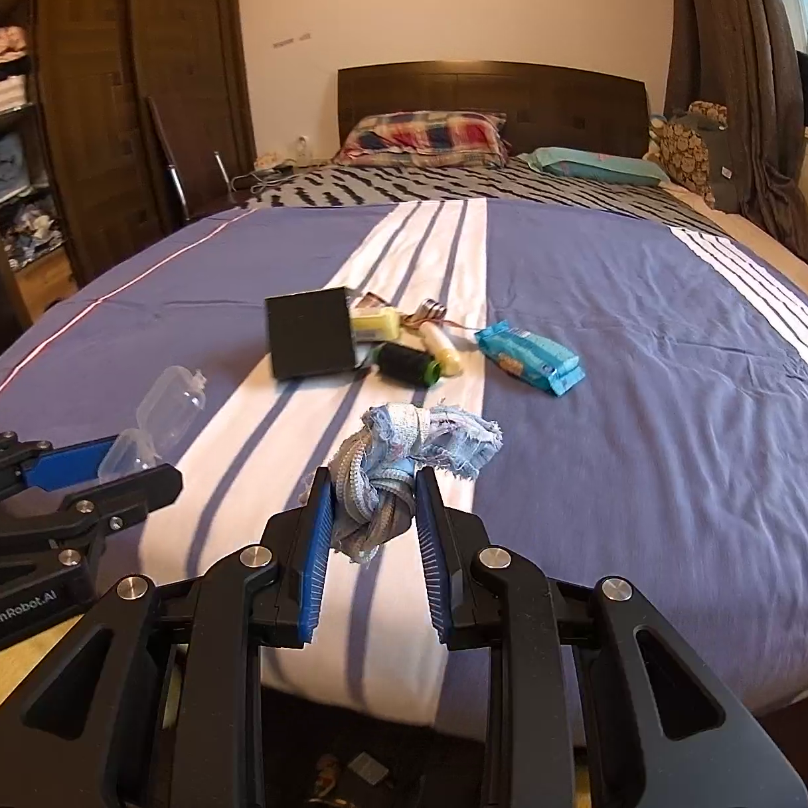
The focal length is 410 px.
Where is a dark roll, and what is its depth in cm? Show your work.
Position in the image: (405, 362)
Edge pixels: (373, 357), (440, 375)
Apparent size = √((440 − 373)² + (375 − 357)²) = 69 px
Real size ≈ 5.5 cm
Depth = focal length × real size ÷ apparent size = 410 × 5.5 ÷ 69 = 32.7 cm
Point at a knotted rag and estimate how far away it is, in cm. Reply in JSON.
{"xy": [405, 449], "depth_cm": 12.0}
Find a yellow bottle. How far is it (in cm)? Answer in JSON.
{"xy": [374, 324], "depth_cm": 36.1}
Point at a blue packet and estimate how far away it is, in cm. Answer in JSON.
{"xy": [530, 357], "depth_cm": 29.9}
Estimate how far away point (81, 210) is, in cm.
112.0
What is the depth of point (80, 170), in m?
1.05
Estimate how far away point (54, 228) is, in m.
1.09
